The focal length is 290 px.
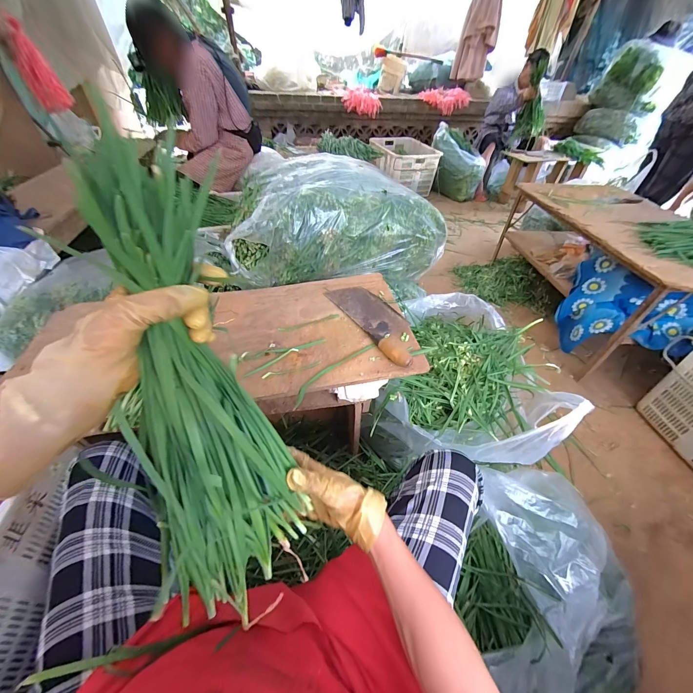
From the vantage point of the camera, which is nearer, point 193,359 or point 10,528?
point 193,359

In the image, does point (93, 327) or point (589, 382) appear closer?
point (93, 327)

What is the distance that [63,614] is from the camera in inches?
13.16

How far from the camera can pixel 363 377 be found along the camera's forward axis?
1.791 ft

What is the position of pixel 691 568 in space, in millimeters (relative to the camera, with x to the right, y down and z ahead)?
(914, 589, 776)

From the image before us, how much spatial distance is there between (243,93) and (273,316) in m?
1.576

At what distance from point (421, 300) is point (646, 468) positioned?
0.915 metres

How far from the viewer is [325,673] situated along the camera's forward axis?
30.7 centimetres

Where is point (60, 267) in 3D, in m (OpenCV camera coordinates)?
(-0.981, -0.272, 1.003)

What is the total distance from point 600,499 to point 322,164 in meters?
1.352

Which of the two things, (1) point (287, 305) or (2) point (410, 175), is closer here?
(1) point (287, 305)

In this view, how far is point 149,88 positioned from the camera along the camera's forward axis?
150.6 cm

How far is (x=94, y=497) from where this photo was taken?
41.6 cm

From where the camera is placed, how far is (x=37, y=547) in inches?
23.63

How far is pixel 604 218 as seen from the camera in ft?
3.885

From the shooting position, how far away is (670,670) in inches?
25.93

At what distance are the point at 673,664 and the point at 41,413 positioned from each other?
4.142 ft

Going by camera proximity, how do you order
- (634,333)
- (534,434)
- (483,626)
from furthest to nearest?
(634,333)
(483,626)
(534,434)

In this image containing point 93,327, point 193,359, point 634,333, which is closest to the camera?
point 93,327

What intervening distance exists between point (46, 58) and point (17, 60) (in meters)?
0.210

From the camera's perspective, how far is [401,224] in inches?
33.70

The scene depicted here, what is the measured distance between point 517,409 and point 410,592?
0.524 metres

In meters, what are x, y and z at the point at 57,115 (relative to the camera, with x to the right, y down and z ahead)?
(-1.703, -1.361, 1.723)
